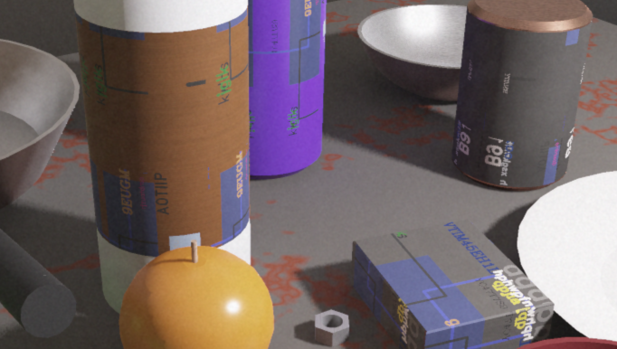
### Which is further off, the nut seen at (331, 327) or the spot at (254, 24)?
the spot at (254, 24)

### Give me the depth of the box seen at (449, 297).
445 millimeters

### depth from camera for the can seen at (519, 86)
556 millimeters

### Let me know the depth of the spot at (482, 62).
563 millimeters

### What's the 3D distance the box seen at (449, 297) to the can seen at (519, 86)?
166 millimeters

